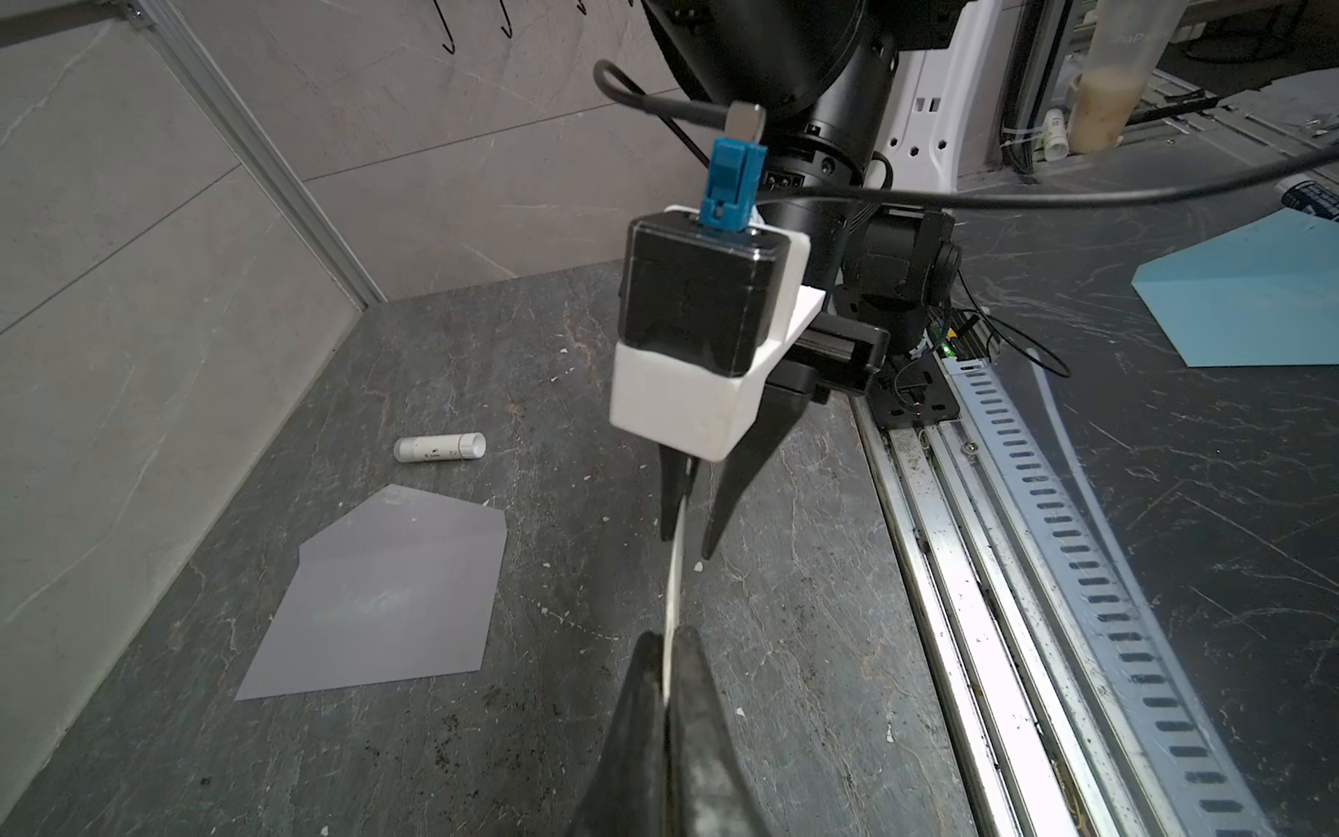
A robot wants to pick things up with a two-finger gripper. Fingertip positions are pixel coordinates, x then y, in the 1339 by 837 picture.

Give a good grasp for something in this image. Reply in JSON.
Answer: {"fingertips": [[429, 480], [439, 430]]}

